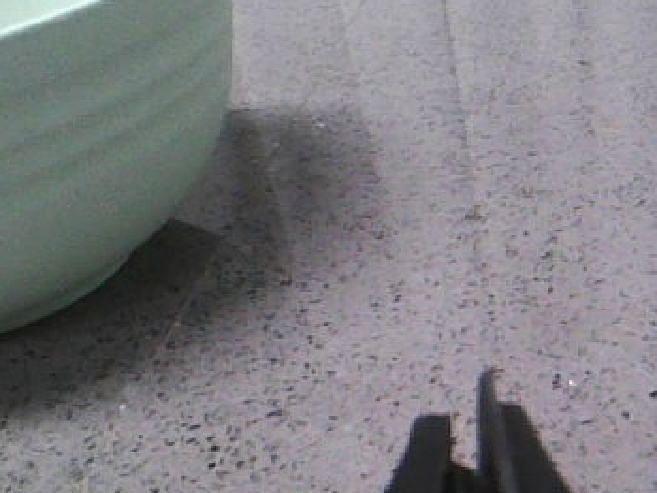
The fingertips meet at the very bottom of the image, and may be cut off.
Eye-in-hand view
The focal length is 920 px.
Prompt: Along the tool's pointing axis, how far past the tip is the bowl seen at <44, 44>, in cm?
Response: 11 cm.

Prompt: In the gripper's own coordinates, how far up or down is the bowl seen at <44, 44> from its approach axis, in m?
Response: Up: 0.04 m.

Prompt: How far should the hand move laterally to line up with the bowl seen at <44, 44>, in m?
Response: Left: 0.09 m.

